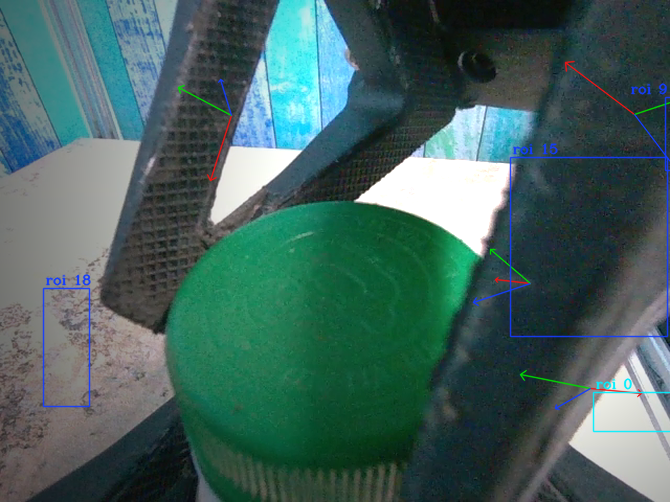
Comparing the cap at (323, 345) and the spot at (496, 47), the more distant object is the spot at (496, 47).
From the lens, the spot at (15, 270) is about thirty-eight centimetres away.
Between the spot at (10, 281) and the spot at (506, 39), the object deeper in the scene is the spot at (10, 281).
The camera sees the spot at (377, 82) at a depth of nine centimetres.
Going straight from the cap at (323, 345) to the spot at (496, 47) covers seven centimetres.
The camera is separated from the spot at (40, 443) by twenty-four centimetres.
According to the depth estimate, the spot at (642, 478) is twenty-two centimetres from the camera.
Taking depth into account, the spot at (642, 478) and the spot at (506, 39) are twenty-six centimetres apart.
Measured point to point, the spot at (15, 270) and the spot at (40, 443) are twenty-one centimetres apart.
